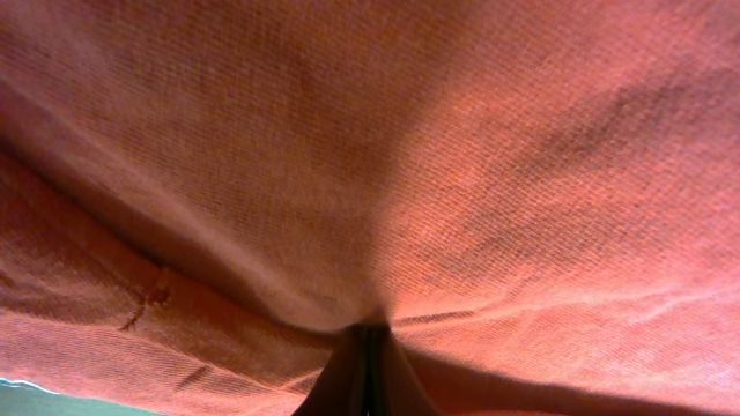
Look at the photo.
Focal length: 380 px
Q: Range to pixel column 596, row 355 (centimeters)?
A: Around 8.8 centimeters.
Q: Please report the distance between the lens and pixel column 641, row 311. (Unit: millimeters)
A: Around 80 millimeters.
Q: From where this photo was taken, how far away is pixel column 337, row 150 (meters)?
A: Around 0.062 meters.
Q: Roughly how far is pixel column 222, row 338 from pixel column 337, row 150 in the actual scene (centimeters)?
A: Around 5.4 centimeters.
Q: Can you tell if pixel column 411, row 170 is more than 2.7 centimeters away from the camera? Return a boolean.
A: True
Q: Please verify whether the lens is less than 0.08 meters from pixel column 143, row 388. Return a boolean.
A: False
